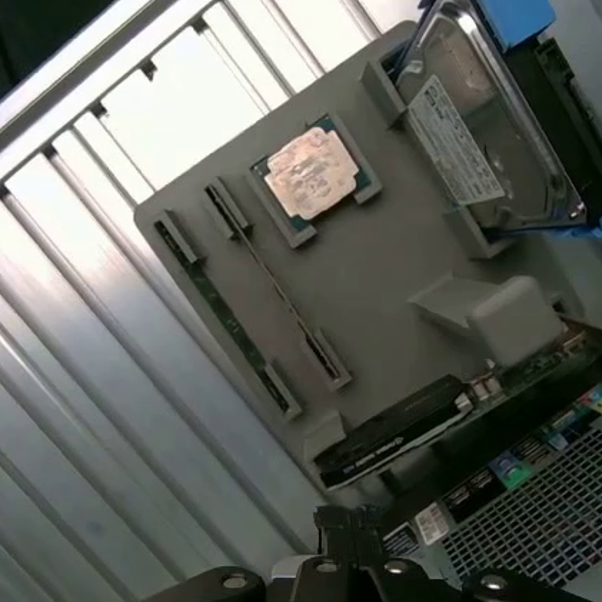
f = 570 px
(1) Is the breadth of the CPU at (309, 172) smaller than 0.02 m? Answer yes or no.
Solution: No.
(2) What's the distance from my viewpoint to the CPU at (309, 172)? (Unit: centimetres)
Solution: About 32.8 cm.
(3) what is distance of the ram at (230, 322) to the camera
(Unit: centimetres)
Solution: About 34.1 cm.
